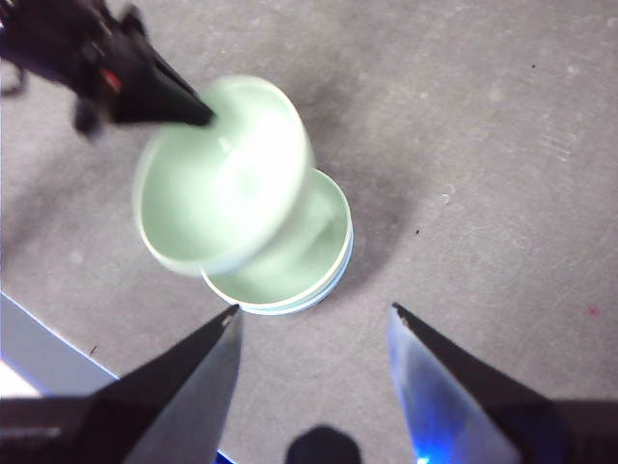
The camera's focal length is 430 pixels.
How much distance separates the camera from the held bowl located at (222, 174) in mm? Just the number. 354
Which object lies further away from the lens, the point at (435, 364) or the point at (86, 322)? point at (86, 322)
How far does the point at (556, 305) lie from the point of view of this shot in mm? Just the number. 371
Which is nearer to the camera, would you say: the point at (433, 450) or the point at (454, 212)? point at (433, 450)
How far does the point at (520, 36) lie from the point of view of this shot in mm? Just the number. 498
Need depth of the point at (257, 374) from the camera. Answer in mm. Just the number. 385
Work out how far the held bowl located at (222, 174) is from the point at (257, 374). Answer in mm. Just the number. 177
